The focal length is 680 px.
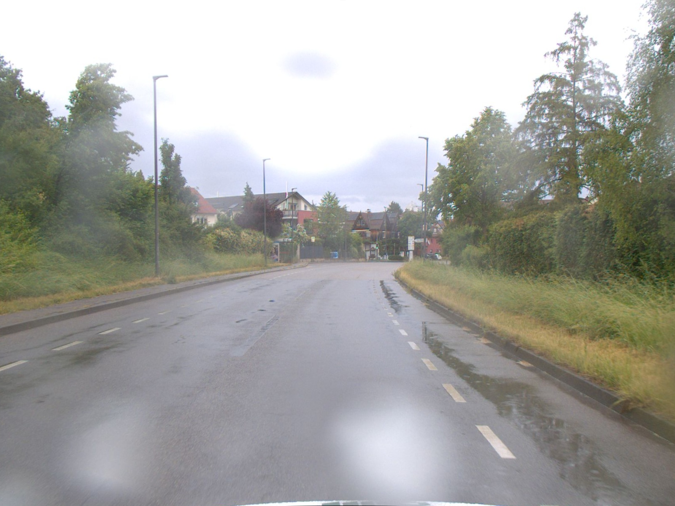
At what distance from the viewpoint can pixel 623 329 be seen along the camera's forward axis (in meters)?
9.33

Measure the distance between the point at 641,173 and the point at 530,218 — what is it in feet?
43.6

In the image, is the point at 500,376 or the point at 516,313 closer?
the point at 500,376

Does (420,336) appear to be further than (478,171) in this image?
No

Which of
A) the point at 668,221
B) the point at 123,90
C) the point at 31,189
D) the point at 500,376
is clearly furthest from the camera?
the point at 123,90

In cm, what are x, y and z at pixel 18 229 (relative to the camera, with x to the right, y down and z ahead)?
(-1048, -73, 2241)

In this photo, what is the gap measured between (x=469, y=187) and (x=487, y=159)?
2.67 metres

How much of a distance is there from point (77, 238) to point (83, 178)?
293cm

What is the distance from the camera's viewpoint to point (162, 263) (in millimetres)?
33329

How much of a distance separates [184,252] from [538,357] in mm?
30859

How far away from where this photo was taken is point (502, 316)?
13647 mm

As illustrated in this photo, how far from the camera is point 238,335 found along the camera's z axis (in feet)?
40.4

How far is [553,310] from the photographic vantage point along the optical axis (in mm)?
12077

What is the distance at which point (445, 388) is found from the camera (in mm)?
7830

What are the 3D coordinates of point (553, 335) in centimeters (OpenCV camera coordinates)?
(334, 121, 1056)

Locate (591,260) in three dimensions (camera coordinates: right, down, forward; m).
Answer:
(7.91, 0.21, 21.15)

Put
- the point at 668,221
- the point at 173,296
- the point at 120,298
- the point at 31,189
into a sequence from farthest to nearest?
1. the point at 31,189
2. the point at 173,296
3. the point at 120,298
4. the point at 668,221

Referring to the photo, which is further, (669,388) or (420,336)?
(420,336)

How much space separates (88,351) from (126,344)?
3.34ft

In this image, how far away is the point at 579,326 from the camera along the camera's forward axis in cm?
1032

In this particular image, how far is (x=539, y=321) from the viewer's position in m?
12.4

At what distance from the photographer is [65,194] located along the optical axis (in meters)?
26.6

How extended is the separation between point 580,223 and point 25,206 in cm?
1875
